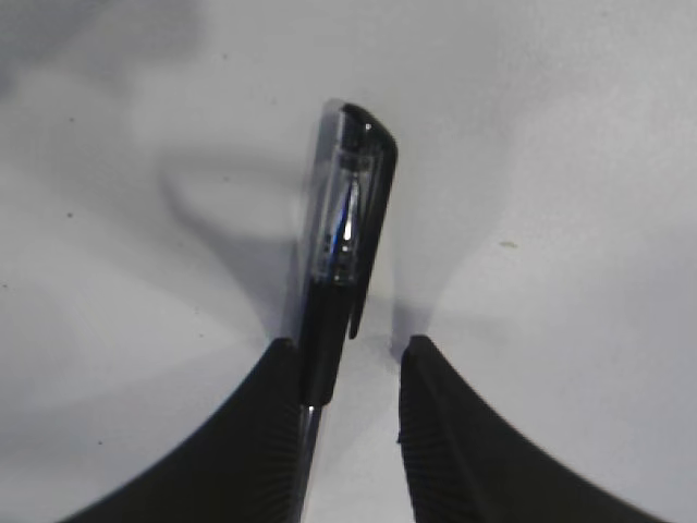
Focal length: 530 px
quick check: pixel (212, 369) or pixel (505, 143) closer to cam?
Pixel (505, 143).
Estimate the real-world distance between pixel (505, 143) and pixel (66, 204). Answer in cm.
9.5 centimetres.
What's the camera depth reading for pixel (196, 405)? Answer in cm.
13.5 centimetres.
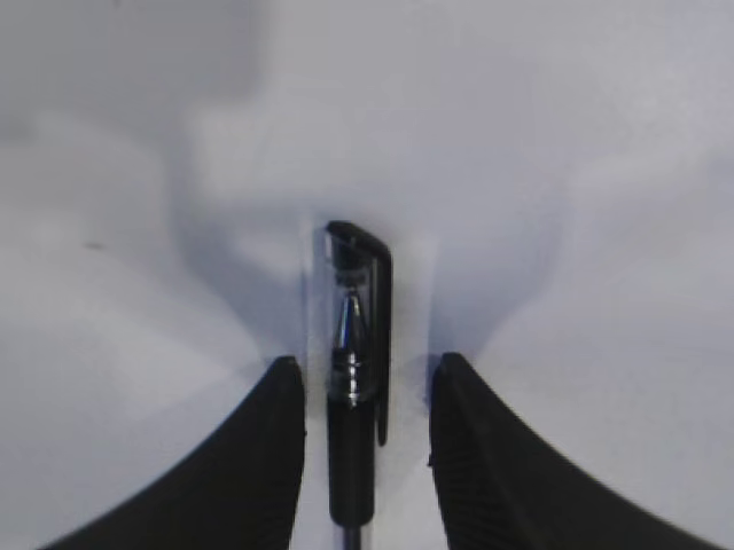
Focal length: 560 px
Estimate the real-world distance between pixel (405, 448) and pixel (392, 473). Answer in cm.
0.7 centimetres.
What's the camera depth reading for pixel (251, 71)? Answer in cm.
10.4 centimetres.
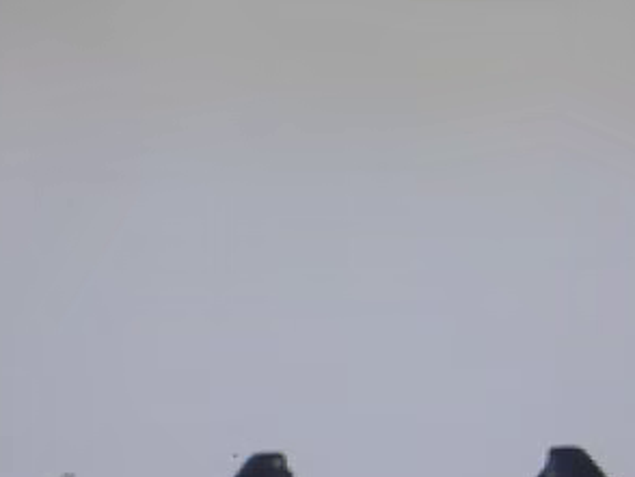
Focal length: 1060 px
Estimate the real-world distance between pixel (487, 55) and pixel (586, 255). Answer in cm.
13.0 centimetres.
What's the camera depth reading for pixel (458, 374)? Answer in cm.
39.0 centimetres.
